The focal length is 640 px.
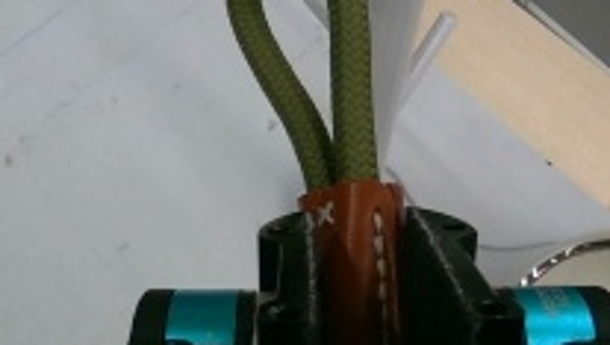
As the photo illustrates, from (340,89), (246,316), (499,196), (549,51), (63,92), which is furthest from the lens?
(549,51)

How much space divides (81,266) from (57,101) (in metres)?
0.10

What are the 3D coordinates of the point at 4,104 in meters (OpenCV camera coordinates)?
(-0.169, -0.037, 0.361)

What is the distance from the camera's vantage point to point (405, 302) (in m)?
0.10

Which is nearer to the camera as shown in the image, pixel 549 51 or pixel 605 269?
pixel 605 269

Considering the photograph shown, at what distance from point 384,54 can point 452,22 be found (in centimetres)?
8.3

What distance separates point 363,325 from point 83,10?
0.34 m

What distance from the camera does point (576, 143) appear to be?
0.36m

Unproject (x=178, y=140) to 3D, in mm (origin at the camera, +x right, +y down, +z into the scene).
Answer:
(-69, -17, 351)

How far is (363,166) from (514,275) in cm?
21.5

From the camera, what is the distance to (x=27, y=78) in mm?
369

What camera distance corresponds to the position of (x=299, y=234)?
0.10 meters

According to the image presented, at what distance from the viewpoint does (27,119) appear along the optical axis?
0.36 metres

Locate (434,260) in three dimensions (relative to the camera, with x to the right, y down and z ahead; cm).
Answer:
(1.8, 1.2, 8.9)

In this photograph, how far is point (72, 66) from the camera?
14.62 inches

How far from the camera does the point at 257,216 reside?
0.33m

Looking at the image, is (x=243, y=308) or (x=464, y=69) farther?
(x=464, y=69)

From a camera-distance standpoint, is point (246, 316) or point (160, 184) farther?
point (160, 184)

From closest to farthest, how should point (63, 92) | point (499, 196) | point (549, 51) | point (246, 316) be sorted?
1. point (246, 316)
2. point (499, 196)
3. point (63, 92)
4. point (549, 51)

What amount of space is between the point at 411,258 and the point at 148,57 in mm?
304

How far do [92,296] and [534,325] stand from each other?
27.3 cm

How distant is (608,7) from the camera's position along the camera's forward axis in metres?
1.20

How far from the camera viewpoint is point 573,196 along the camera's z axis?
0.34 m
